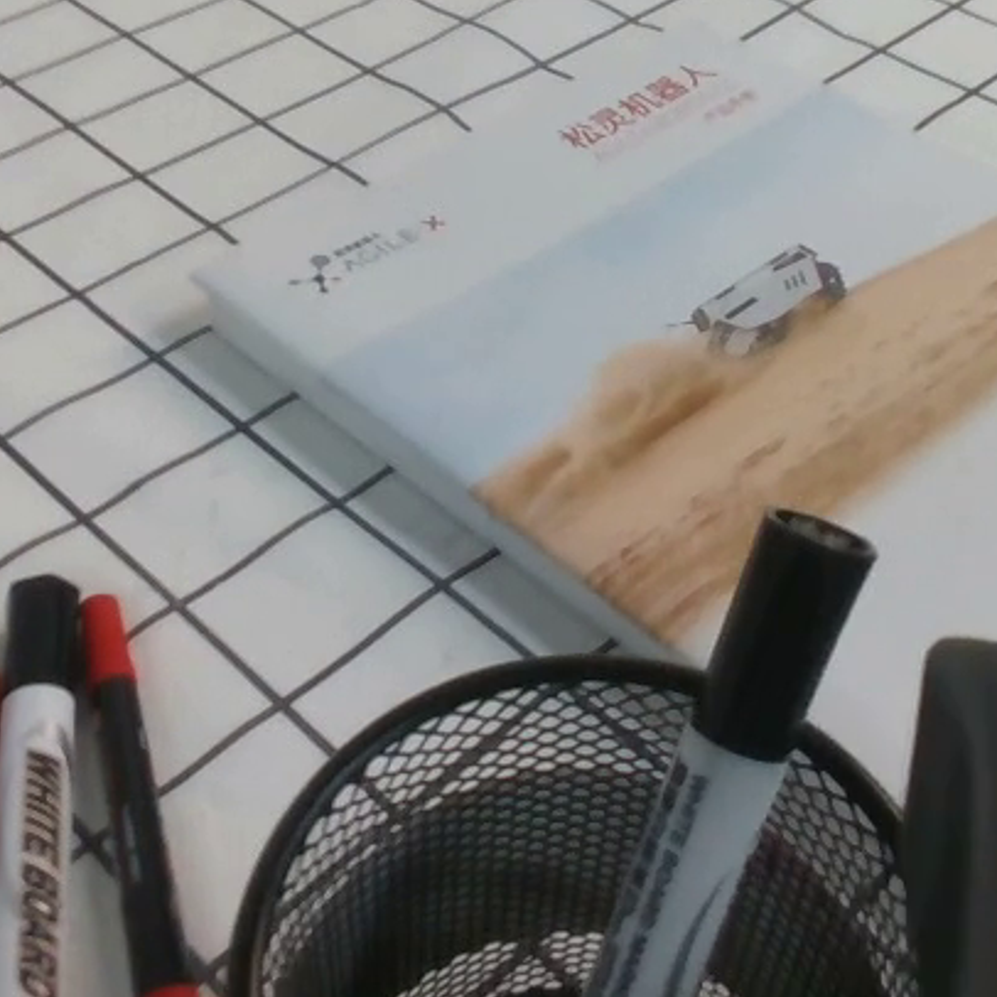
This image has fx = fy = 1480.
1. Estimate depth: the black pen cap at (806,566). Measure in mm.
191
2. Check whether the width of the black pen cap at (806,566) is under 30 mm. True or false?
true
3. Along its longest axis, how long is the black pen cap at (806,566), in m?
0.032
